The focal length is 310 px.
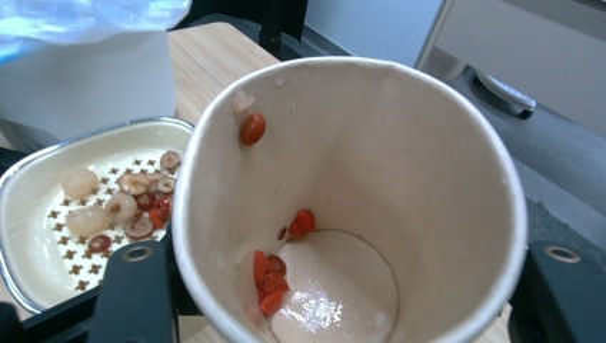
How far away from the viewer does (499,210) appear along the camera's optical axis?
7.2cm

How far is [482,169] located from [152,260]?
81mm

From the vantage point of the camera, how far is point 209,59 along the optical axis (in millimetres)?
566

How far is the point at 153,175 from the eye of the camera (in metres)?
0.243

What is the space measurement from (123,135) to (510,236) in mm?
268

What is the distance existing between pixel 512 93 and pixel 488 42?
581 mm

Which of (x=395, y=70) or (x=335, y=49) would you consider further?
(x=335, y=49)

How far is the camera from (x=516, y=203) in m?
0.068

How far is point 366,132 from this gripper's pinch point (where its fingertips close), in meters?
0.027

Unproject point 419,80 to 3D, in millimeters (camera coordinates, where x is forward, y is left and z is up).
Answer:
(91, -34, 27)

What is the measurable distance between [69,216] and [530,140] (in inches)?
73.66

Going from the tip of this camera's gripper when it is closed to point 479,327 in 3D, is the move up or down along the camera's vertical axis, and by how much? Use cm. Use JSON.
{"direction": "down", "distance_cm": 2.1}

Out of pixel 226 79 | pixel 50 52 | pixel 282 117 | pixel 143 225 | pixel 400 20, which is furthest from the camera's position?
pixel 400 20

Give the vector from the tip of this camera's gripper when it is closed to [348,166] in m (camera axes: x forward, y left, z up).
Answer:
(0.025, -0.011, 0.009)

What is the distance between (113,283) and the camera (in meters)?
0.059

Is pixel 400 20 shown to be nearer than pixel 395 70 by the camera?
No

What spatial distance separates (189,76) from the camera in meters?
0.522

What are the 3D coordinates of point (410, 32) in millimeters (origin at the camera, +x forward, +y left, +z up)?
(1416, -498, 638)

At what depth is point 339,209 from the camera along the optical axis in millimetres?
161

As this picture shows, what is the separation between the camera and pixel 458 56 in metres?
1.329

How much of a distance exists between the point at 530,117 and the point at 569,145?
0.736 ft

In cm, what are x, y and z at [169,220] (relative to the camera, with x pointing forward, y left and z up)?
(22.3, 9.5, -3.6)

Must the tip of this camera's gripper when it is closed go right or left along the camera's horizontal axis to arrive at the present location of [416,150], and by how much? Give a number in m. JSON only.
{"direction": "right", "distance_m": 0.029}

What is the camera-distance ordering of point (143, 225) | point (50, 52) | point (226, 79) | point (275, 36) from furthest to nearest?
1. point (275, 36)
2. point (226, 79)
3. point (50, 52)
4. point (143, 225)

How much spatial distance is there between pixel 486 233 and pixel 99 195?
0.831 ft

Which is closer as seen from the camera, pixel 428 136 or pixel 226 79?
pixel 428 136

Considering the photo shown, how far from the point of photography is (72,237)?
0.686 feet
